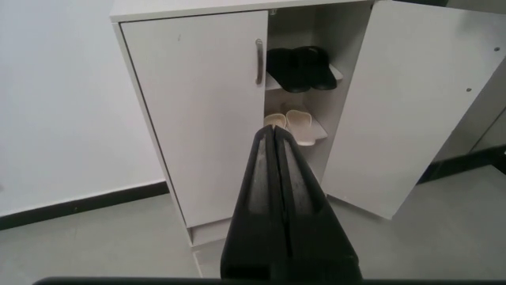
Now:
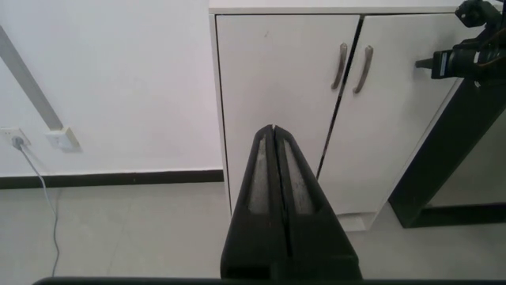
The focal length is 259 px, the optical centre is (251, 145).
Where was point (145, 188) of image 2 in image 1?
[91, 215]
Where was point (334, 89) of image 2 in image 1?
[258, 83]
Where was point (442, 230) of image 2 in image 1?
hidden
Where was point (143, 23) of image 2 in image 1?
[51, 37]
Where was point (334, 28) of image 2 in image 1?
[246, 26]
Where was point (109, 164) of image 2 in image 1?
[42, 196]
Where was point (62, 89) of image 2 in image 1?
out of view
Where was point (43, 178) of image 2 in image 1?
out of view
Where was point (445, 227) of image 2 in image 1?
hidden
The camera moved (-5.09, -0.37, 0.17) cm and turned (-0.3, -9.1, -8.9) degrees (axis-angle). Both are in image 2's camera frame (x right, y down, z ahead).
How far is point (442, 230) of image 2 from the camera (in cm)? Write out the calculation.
In image 1: hidden, so can't triangulate
Depth by eye ≈ 106.8 cm
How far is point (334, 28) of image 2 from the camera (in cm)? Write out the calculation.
In image 1: (246, 26)
Lens distortion: small
With the camera's turn undone = (246, 26) rotated by (0.3, 9.1, 8.9) degrees = (306, 26)
Shift in x = 306 - 334 = -28 px
Pixels from centre = 306 - 251 = 55 px
Depth = (focal length * move right - pixels from centre * move ahead) / shift = (259 * (-5.09) - 55 * 0.17) / (-28) = (-1318.31 - 9.35) / (-28) = -1327.66 / (-28) = 47.4 cm
